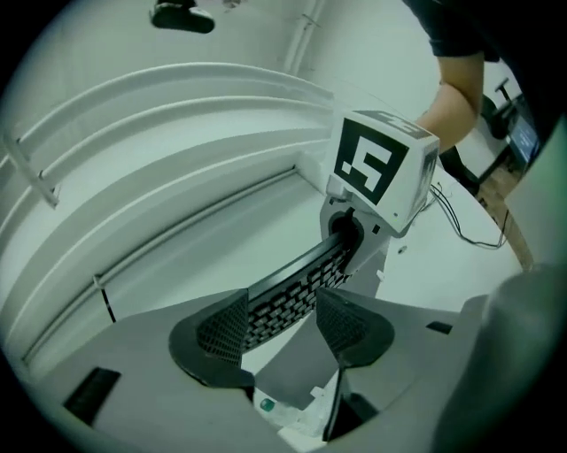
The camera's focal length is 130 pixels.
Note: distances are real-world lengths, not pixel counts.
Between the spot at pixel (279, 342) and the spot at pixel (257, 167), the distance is 1.06 m.
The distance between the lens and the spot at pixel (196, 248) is 0.68 m.
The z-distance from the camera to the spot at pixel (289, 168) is 1.13 m.
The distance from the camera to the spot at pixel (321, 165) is 0.99 m.
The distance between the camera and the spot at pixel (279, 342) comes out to 0.52 m.
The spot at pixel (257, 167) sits 0.89 m from the camera.
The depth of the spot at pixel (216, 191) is 0.79 m.
